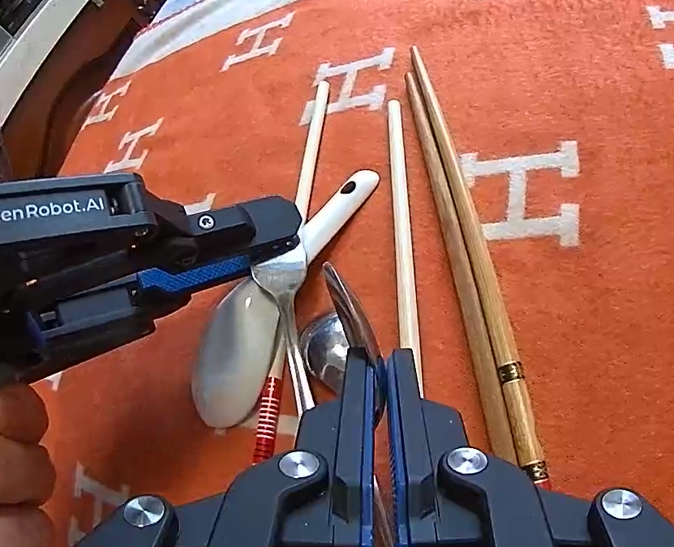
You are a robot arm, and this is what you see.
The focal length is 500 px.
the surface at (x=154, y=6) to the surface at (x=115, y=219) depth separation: 439 millimetres
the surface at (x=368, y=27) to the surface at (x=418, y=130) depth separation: 57 millimetres
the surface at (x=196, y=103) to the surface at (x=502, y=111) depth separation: 121 millimetres
